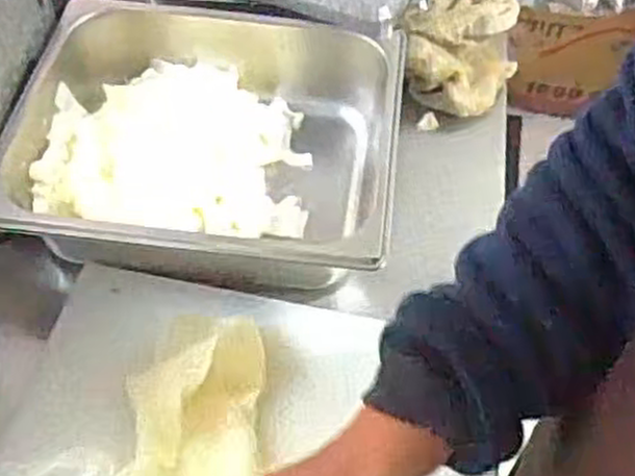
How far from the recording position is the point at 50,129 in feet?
2.417

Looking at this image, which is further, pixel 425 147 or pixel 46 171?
pixel 425 147

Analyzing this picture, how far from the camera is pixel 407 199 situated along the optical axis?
834 millimetres

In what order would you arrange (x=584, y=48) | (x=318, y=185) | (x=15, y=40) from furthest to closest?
1. (x=584, y=48)
2. (x=318, y=185)
3. (x=15, y=40)

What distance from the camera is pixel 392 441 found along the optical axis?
39.8 cm

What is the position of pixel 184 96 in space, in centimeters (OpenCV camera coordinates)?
(-13.1, -14.1, 80.4)

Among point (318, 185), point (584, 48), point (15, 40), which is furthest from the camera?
point (584, 48)

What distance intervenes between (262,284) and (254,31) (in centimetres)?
25.2

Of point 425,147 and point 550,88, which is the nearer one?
point 425,147

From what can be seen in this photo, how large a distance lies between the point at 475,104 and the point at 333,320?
283mm

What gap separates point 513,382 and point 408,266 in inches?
16.59

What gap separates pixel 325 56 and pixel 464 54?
163 millimetres

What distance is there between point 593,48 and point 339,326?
1.105 metres

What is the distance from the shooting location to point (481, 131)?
2.706ft

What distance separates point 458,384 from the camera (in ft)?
1.394

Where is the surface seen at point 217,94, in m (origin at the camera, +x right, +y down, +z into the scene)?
(-0.100, -0.145, 0.809)

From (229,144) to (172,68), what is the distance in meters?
0.102

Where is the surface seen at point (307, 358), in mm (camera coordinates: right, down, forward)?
(-7, 93, 661)

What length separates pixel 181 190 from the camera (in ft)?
2.494

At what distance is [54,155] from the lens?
72.2 cm

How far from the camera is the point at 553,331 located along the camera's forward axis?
16.37 inches

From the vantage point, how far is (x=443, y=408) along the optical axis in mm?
427
